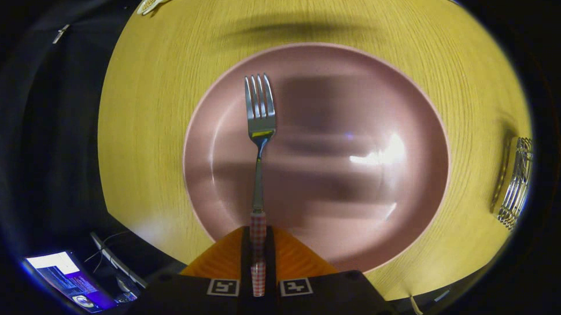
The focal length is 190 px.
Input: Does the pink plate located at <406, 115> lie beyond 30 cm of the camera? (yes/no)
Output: no
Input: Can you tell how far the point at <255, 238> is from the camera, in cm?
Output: 11.7 cm
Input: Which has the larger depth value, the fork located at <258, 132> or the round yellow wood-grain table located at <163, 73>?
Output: the round yellow wood-grain table
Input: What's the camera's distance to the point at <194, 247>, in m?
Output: 0.203 m
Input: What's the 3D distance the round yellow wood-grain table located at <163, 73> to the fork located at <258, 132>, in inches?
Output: 6.9 in
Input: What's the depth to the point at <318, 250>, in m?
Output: 0.142 m
